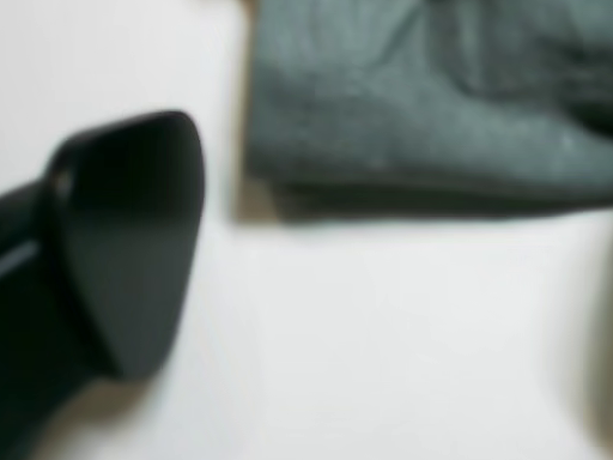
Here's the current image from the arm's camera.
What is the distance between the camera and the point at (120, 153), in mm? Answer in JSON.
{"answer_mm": 80}
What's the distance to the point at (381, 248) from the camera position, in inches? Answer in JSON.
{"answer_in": 4.7}
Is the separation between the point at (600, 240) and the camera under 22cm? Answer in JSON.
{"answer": true}
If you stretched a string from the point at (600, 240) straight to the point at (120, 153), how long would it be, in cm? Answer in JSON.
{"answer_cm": 8.1}
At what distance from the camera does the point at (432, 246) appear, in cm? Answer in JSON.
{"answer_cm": 11.8}
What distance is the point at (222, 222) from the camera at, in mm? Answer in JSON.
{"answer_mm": 127}
